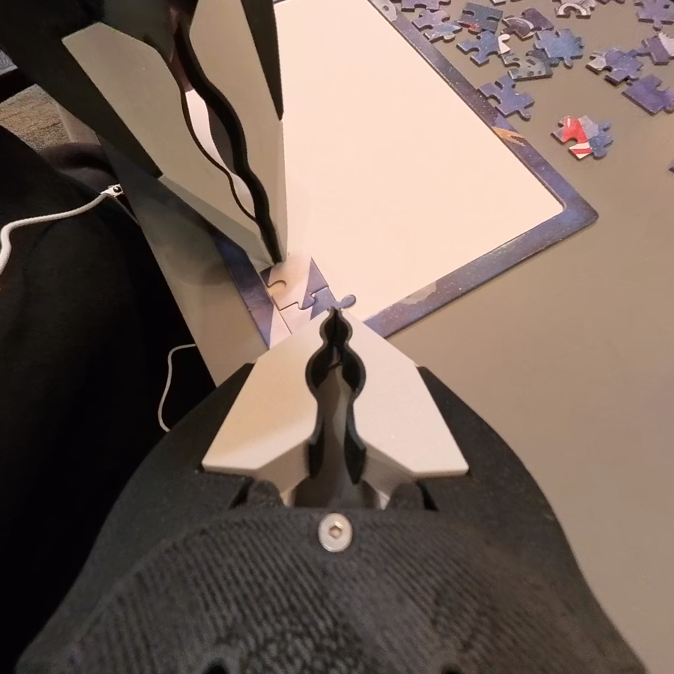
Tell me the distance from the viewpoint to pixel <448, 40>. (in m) 0.222 metres
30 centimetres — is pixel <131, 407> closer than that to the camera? yes
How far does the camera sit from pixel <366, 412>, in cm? 7.8 centimetres
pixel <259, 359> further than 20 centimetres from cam no
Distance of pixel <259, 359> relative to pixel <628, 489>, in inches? 7.1 inches
